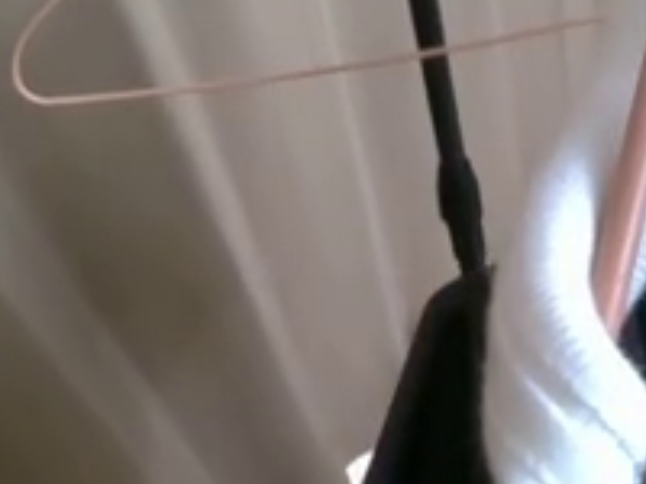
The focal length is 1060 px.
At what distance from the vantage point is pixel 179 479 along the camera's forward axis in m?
1.05

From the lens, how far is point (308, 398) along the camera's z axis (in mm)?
1180

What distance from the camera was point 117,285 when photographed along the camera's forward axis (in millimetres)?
899

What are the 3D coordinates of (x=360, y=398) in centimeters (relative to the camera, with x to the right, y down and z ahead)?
(4.7, 19.0, 126.6)

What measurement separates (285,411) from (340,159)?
28.3 cm

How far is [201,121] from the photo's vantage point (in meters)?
0.92

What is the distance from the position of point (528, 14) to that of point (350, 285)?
1.244ft

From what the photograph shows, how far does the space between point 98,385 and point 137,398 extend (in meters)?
0.05

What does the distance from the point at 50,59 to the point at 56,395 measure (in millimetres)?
274

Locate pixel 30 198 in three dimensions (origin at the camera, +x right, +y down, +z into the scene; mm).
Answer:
(-208, -29, 804)

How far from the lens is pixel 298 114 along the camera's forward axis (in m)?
1.00

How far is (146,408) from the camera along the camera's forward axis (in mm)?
978

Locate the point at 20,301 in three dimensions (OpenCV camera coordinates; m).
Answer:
(-0.223, 0.047, 0.826)

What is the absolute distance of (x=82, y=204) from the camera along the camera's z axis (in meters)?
0.84

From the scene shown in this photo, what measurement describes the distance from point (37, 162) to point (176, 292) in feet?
0.67

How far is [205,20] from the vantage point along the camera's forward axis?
2.877ft

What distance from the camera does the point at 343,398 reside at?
123.9cm
